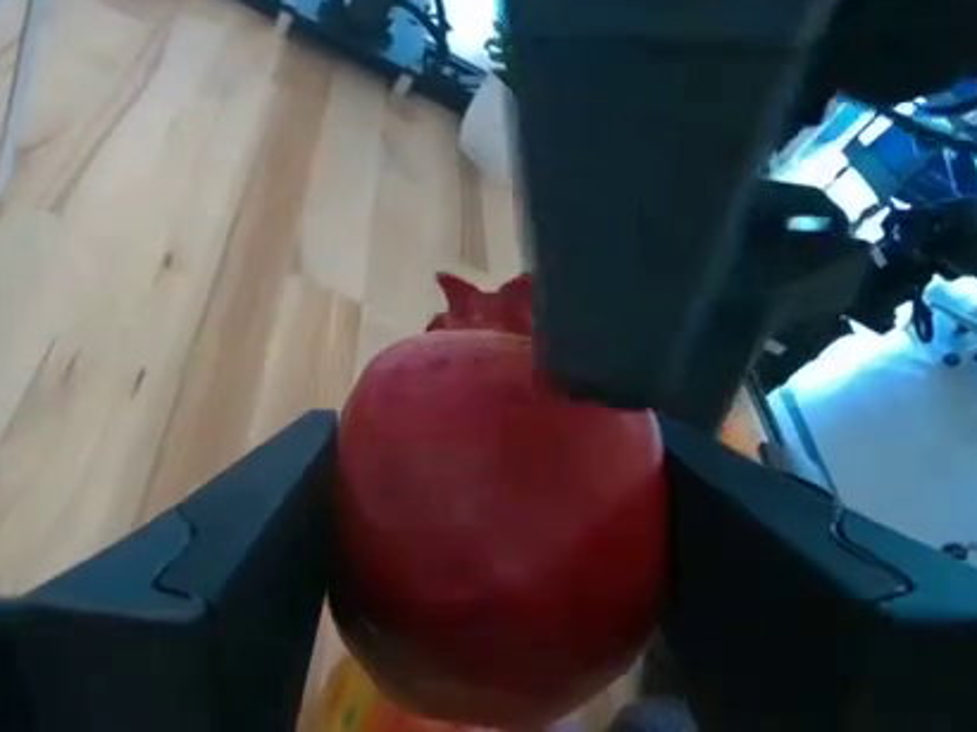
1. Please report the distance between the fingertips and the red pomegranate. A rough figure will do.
approx 0.03 m
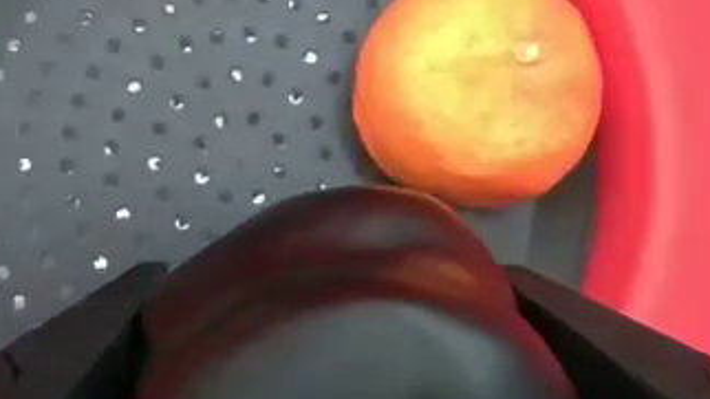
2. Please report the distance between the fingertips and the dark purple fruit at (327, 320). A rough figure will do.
approx 0.05 m
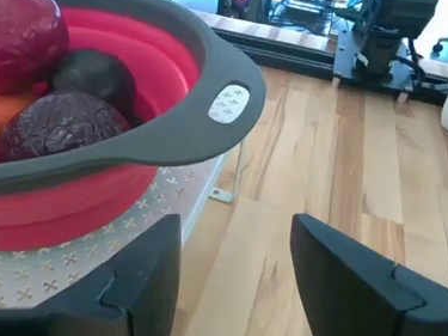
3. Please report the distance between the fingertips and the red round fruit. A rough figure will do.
approx 0.17 m
